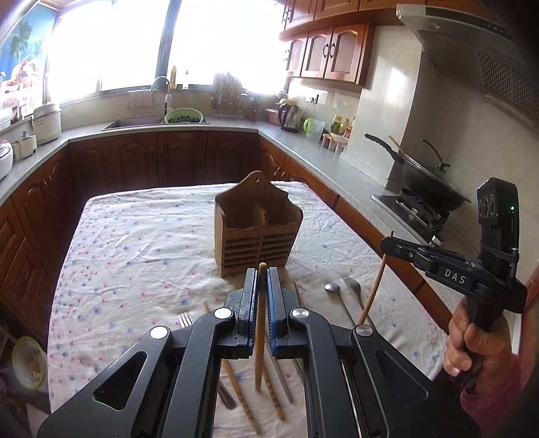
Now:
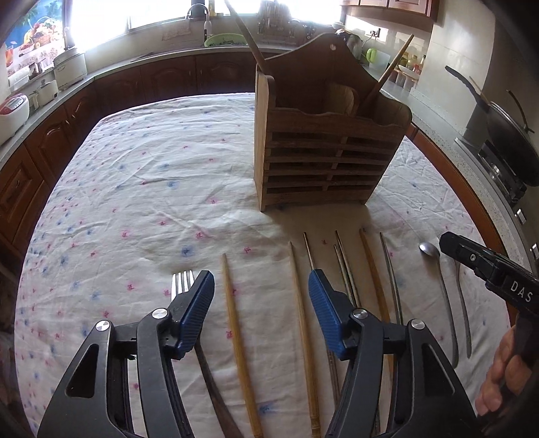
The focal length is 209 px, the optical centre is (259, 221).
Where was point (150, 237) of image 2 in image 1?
[160, 295]
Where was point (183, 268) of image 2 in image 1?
[183, 310]
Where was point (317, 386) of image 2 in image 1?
[265, 363]
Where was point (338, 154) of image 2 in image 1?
[260, 244]
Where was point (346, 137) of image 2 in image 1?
[263, 236]
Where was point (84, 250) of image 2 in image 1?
[113, 303]
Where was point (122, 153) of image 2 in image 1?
[121, 237]
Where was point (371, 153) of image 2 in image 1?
[280, 240]
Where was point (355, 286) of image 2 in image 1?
hidden
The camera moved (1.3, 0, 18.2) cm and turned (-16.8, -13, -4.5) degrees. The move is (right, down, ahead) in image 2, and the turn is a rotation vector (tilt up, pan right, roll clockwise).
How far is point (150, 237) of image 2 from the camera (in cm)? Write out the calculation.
In image 1: (160, 295)
Lens distortion: too large to triangulate
Depth: about 19.6 cm
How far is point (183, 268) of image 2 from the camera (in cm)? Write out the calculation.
In image 1: (183, 310)
Lens distortion: too large to triangulate
Depth: about 18.1 cm
